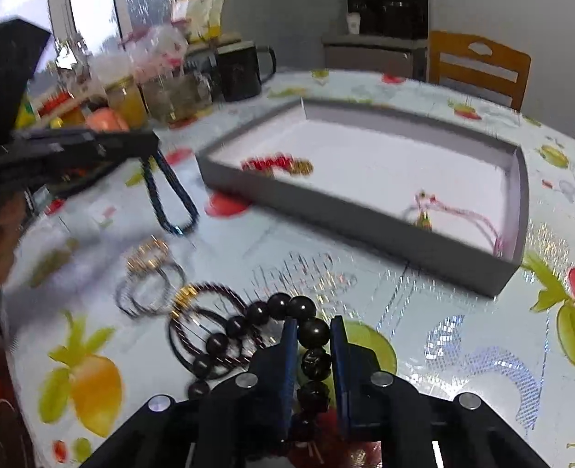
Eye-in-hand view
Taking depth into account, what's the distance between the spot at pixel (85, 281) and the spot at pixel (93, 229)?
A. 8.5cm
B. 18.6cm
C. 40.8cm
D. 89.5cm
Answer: A
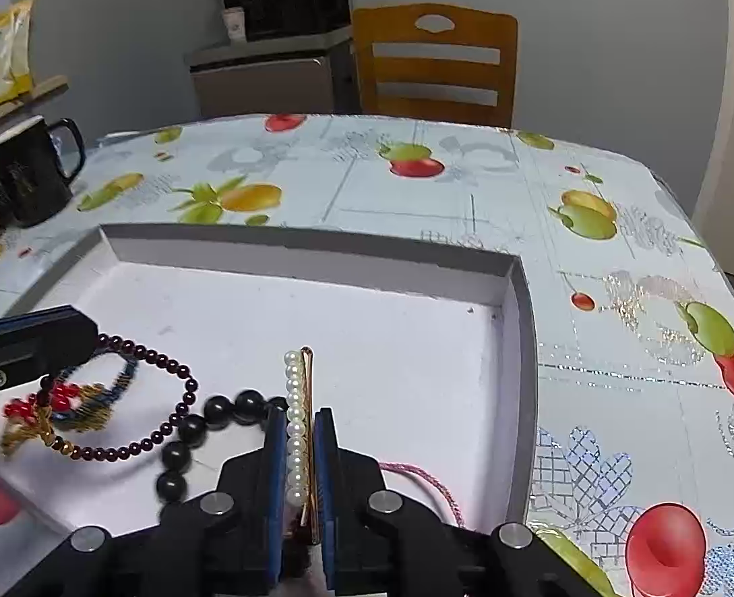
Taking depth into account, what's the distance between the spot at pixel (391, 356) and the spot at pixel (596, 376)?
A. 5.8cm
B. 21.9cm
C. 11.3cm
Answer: C
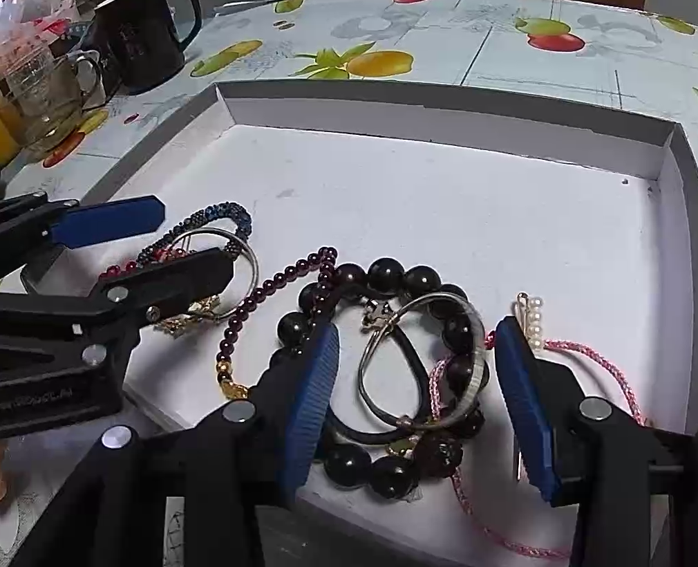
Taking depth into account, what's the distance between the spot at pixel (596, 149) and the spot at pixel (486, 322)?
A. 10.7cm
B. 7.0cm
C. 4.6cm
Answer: A
